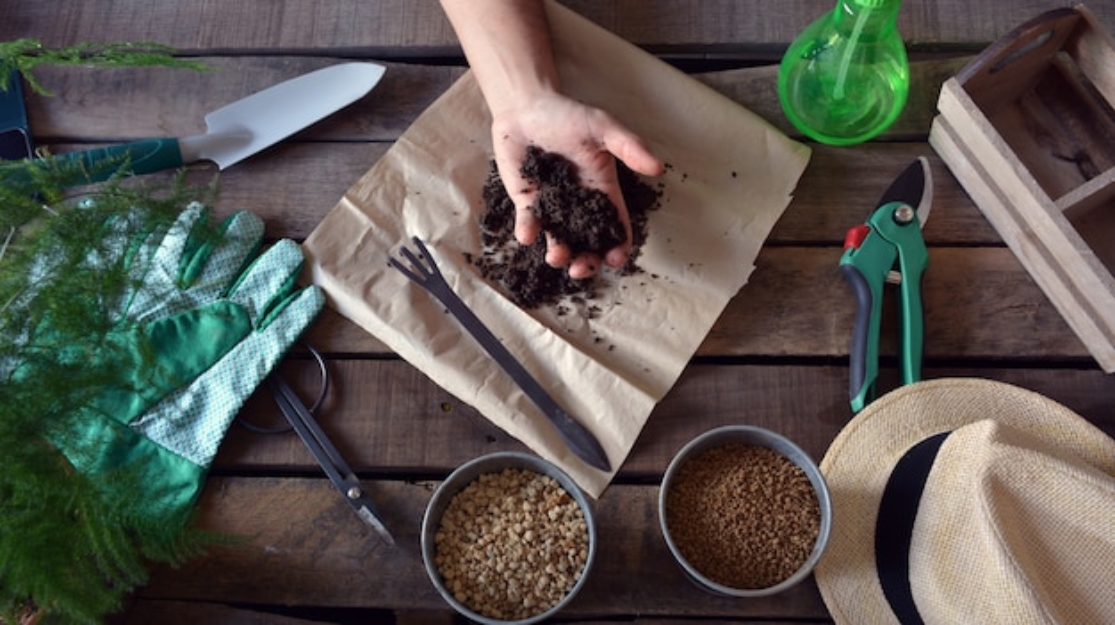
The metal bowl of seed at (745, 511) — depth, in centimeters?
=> 93.4
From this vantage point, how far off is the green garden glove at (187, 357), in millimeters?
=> 993
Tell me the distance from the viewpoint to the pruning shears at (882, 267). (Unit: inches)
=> 39.2
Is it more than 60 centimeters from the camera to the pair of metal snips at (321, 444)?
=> Yes.
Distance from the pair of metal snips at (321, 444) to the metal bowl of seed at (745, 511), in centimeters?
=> 32.8
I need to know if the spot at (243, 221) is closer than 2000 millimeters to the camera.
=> Yes.
